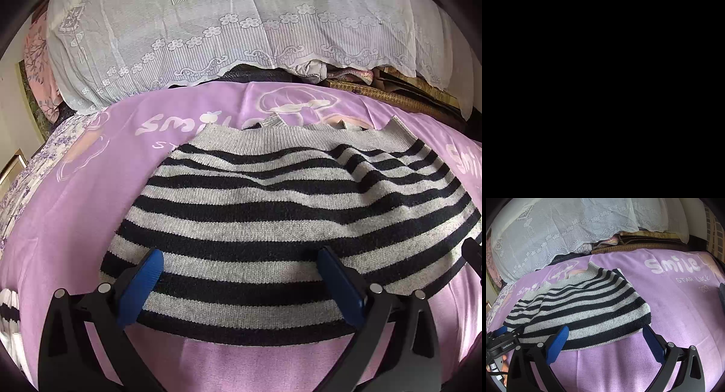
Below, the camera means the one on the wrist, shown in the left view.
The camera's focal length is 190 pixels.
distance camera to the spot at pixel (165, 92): 0.416 metres
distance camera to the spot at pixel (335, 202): 0.130 metres
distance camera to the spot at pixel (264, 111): 0.287 metres
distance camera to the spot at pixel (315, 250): 0.107 metres
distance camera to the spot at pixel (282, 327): 0.083 metres
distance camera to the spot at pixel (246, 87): 0.358 metres
